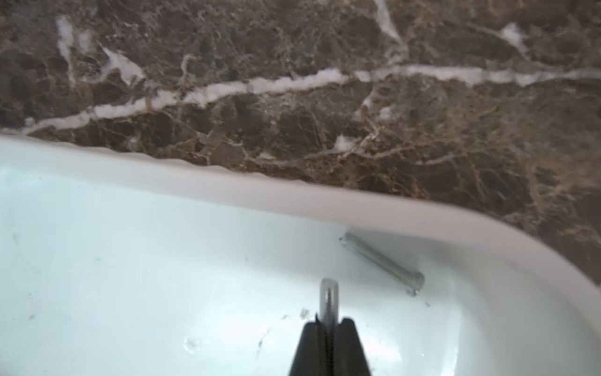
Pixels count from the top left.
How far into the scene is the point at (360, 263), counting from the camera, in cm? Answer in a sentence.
The camera sees the point at (360, 263) at a depth of 12.7cm.
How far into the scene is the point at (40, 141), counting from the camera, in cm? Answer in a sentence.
The camera sees the point at (40, 141) at a depth of 14.5cm.
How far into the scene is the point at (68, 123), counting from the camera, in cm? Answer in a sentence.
The camera sees the point at (68, 123) at a depth of 14.2cm.
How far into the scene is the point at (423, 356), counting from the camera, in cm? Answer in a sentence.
The camera sees the point at (423, 356) at a depth of 12.7cm.
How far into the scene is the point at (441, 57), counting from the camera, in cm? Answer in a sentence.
The camera sees the point at (441, 57) at a depth of 11.1cm.
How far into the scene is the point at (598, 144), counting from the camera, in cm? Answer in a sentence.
The camera sees the point at (598, 144) at a depth of 10.6cm.
